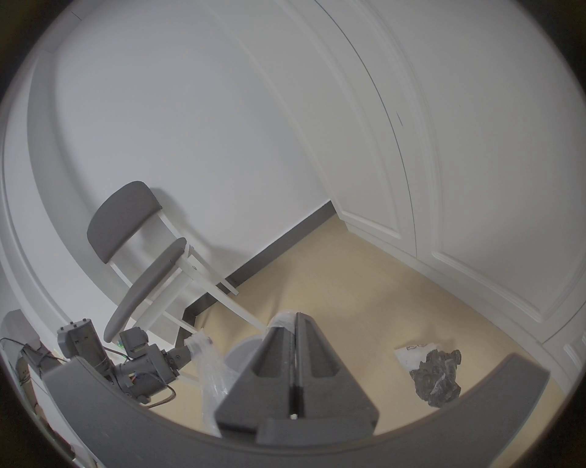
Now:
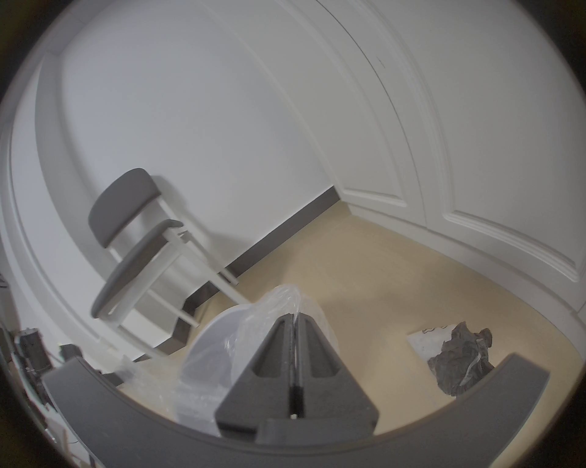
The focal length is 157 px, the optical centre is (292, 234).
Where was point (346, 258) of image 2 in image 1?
[343, 276]
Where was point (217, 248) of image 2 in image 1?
[217, 259]
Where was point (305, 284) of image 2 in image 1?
[305, 299]
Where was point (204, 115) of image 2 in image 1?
[205, 127]
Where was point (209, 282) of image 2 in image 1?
[208, 294]
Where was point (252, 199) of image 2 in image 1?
[252, 213]
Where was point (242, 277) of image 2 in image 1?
[241, 287]
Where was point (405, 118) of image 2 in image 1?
[410, 173]
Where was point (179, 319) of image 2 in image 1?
[180, 328]
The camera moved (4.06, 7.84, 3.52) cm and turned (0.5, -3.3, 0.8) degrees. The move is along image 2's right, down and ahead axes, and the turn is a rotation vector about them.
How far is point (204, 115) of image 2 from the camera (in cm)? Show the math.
Same point in image 1: (205, 127)
Lens distortion: too large to triangulate
Depth by eye ≈ 56.3 cm
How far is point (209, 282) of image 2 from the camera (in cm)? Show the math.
Same point in image 1: (208, 294)
Lens distortion: too large to triangulate
Depth by eye ≈ 84.3 cm
